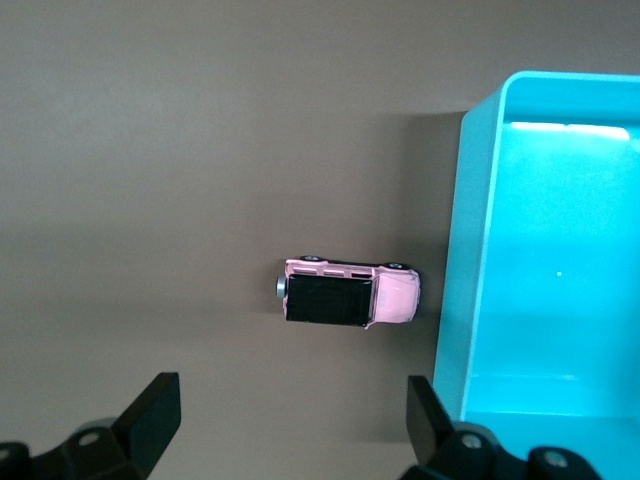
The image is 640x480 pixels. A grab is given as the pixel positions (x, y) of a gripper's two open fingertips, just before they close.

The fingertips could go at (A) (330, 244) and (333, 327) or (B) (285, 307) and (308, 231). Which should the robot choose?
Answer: A

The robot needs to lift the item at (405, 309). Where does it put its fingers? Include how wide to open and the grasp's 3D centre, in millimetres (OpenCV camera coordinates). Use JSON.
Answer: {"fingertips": [[346, 245], [354, 332]], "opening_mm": 86, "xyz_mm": [26, 45, 363]}

